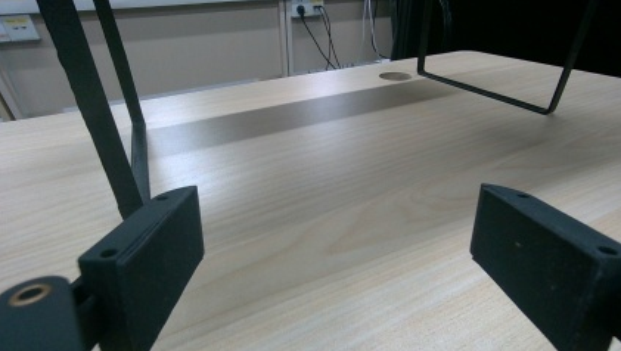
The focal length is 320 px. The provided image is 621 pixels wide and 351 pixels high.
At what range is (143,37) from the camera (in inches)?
49.48

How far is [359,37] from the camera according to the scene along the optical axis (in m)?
1.707

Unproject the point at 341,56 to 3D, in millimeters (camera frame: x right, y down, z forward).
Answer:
(167, -638, 1725)

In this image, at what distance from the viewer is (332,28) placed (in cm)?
161.6

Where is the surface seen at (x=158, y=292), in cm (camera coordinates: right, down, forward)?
(-3.4, 2.6, 7.1)

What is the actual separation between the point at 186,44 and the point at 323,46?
0.669 meters

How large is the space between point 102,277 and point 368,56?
189.8 centimetres

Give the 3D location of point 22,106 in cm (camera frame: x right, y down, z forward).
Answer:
(-108.4, -25.9, 120.4)

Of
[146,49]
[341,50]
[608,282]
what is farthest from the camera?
[341,50]

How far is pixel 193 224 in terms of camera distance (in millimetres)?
90

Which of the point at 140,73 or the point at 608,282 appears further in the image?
the point at 140,73

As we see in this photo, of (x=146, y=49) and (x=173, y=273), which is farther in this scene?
(x=146, y=49)

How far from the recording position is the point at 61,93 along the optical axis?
1.233 m

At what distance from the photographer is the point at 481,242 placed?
0.291 feet

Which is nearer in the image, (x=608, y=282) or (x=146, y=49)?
(x=608, y=282)

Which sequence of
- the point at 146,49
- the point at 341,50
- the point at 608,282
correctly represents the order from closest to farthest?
the point at 608,282 < the point at 146,49 < the point at 341,50

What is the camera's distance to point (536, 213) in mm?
73

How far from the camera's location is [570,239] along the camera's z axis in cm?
6.2

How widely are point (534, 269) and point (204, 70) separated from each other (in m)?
1.533

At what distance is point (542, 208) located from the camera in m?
0.075

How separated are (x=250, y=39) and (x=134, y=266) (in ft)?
5.073
